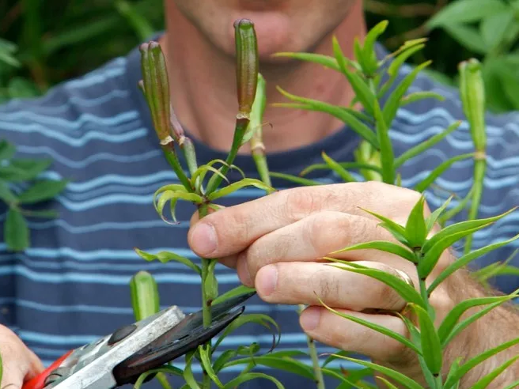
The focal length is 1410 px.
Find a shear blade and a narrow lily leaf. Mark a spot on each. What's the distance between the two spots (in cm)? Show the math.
Shear blade: pixel (179, 341), depth ≈ 58.6 cm
Narrow lily leaf: pixel (399, 379), depth ≈ 53.1 cm
Offset in the image plane ≈ 8.5 cm
Depth offset = 58.6 - 53.1 = 5.5 cm
Distance = √(offset in the image plane² + depth offset²) = √(8.5² + 5.5²) = 10.1 cm
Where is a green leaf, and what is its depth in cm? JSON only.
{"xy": [376, 328], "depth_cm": 53.9}
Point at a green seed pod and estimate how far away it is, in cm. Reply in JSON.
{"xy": [157, 88], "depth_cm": 55.0}
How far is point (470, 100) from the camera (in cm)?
69.7
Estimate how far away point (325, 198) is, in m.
0.658
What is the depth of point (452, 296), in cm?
68.6
